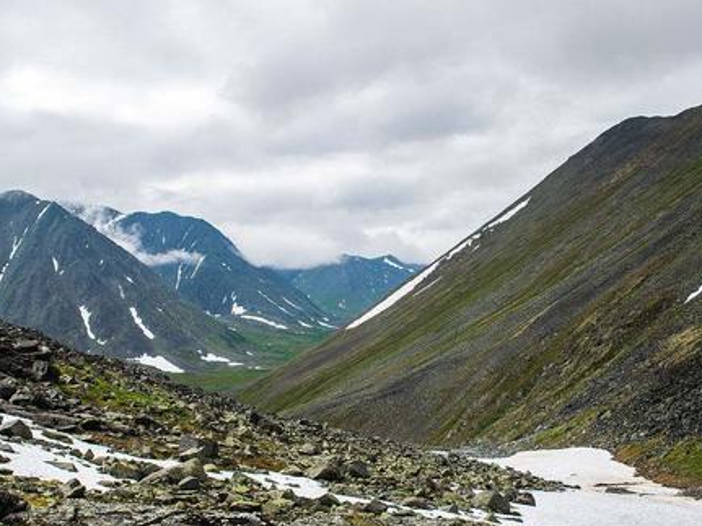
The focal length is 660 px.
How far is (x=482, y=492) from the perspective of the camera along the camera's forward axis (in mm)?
41339

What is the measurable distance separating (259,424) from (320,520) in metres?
35.8

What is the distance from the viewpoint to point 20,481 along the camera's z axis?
25.9 metres

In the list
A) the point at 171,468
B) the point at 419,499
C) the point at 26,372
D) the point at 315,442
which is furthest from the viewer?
the point at 315,442

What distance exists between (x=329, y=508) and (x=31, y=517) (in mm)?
13044

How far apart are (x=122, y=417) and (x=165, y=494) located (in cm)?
1966

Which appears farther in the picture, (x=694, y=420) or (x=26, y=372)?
(x=694, y=420)

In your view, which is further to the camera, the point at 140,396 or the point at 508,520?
the point at 140,396

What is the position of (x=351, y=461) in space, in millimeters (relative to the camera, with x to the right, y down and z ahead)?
(-65, 13837, 46046)

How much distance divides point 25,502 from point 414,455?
4892cm

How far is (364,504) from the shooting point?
32032 mm

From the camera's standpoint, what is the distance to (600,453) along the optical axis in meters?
69.3

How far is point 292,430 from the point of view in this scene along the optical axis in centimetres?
6278

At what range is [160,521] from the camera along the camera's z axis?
75.2ft

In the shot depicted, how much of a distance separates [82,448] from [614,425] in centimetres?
5922

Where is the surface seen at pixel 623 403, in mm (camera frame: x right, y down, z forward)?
(30660, 16034, 78771)

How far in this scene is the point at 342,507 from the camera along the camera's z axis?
30.8 m

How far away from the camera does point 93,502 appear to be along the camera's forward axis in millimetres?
24271

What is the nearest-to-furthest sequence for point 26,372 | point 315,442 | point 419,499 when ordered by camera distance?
point 419,499 < point 26,372 < point 315,442

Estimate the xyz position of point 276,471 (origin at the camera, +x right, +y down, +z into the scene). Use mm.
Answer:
(-4664, 12908, 40474)

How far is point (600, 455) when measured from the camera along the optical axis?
226 ft

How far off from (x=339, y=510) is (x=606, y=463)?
4458 cm

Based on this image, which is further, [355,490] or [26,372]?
[26,372]
